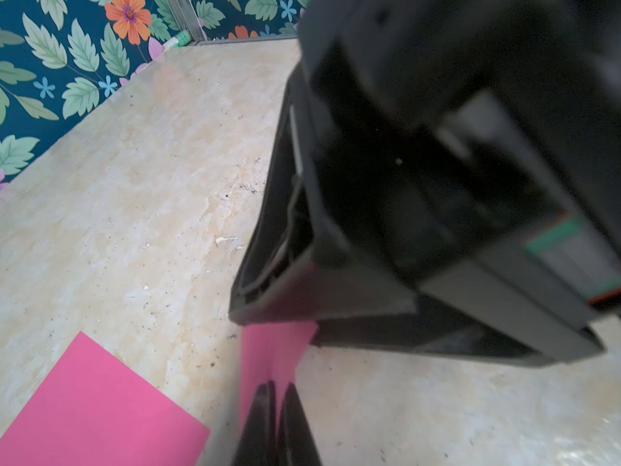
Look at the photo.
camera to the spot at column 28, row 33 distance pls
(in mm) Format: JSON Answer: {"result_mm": 392}
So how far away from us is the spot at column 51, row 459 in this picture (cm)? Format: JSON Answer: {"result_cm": 15.9}
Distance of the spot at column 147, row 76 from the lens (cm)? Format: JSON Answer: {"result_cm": 50.2}
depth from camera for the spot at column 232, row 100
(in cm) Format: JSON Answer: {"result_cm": 36.8}
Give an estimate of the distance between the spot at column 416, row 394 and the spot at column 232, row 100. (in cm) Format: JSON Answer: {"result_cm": 36.1}
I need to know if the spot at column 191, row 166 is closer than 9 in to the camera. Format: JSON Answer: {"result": false}
